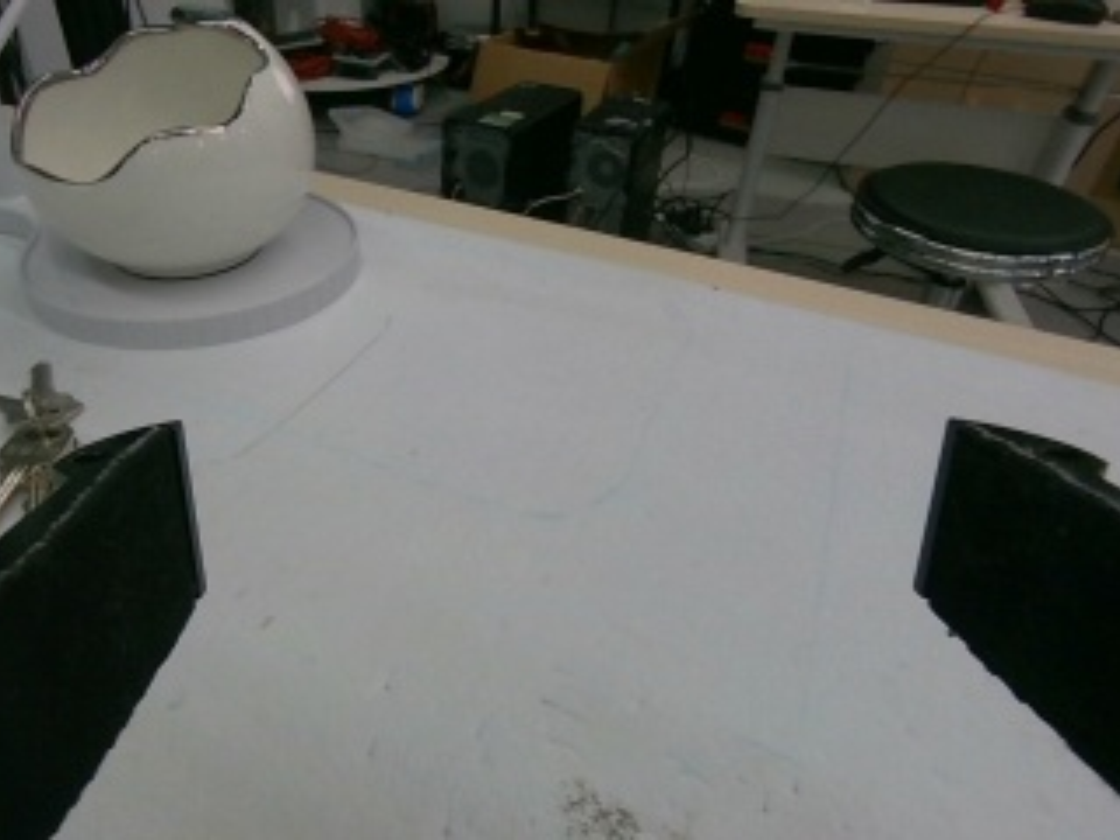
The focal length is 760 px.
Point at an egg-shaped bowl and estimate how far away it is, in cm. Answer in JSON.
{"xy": [162, 141], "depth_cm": 30.2}
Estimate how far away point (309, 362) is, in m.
0.34
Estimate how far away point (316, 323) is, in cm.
36.2
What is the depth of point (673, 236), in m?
1.98
